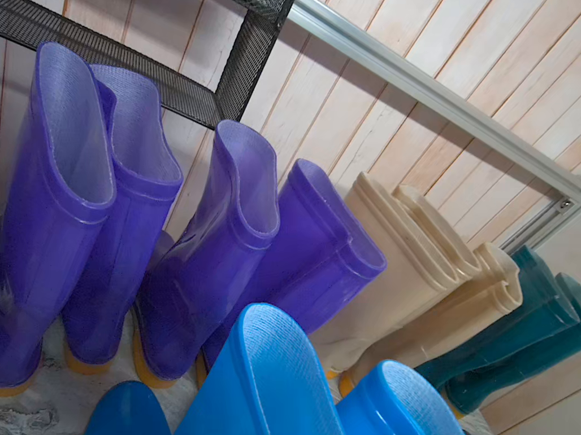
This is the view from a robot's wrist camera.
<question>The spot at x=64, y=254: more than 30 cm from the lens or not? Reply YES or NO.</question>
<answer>NO</answer>
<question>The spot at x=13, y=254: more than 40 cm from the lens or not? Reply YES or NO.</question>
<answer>NO</answer>
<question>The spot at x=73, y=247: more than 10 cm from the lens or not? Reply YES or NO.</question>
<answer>YES</answer>
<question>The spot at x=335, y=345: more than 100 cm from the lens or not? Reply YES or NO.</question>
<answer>NO</answer>
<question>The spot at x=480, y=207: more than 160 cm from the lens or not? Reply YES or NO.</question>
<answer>NO</answer>
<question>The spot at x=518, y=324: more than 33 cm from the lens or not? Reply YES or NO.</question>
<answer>YES</answer>
